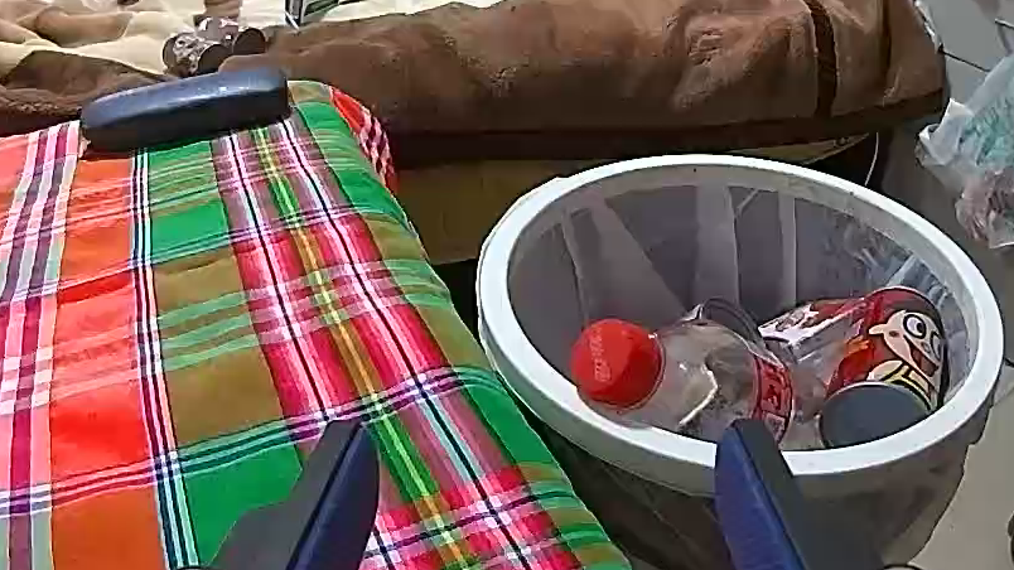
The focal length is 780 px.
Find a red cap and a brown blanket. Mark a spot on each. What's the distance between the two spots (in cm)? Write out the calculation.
Red cap: at (613, 361), depth ≈ 26.2 cm
Brown blanket: at (558, 8), depth ≈ 85.8 cm
Offset in the image plane ≈ 30.3 cm
Depth offset = 85.8 - 26.2 = 59.6 cm
Straight-line distance = √(offset in the image plane² + depth offset²) = √(30.3² + 59.6²) = 66.9 cm
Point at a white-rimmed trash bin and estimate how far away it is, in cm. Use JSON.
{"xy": [635, 241], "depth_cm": 43.8}
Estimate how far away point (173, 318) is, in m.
0.30
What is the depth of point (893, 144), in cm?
111.2
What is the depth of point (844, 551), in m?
0.08
